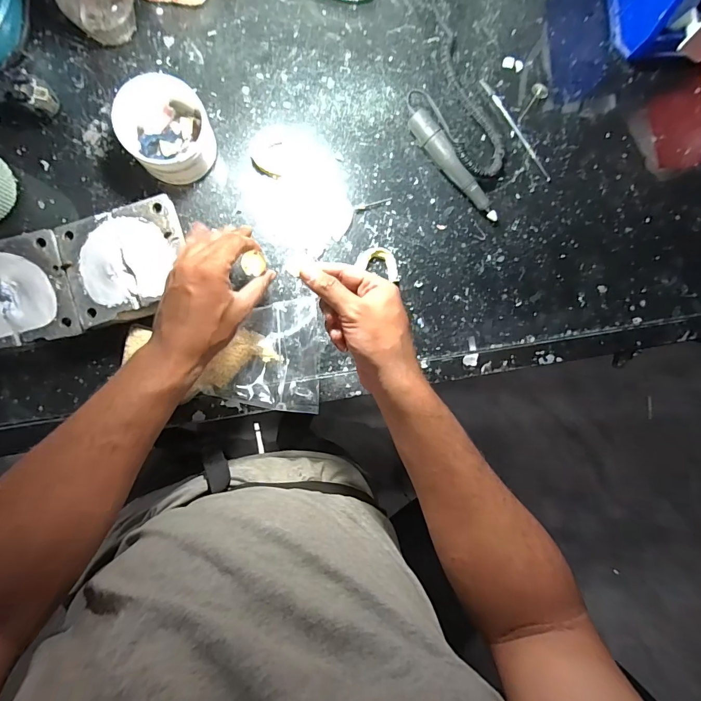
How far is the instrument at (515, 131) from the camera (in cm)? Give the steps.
Endpoints: (480, 79), (550, 176)
Real size ≈ 16.2 cm
Size in the image = √((550 − 480)² + (176 − 79)²) = 120 px
Focal length ≈ 390 px
Distance = focal length × real size ÷ size in the image = 390 × 16.2 ÷ 120 = 52.6 cm
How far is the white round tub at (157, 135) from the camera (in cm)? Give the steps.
Endpoints: (163, 73), (163, 182)
Real size ≈ 12.4 cm
Size in the image = 182 − 73 = 109 px
Distance = focal length × real size ÷ size in the image = 390 × 12.4 ÷ 109 = 44.4 cm
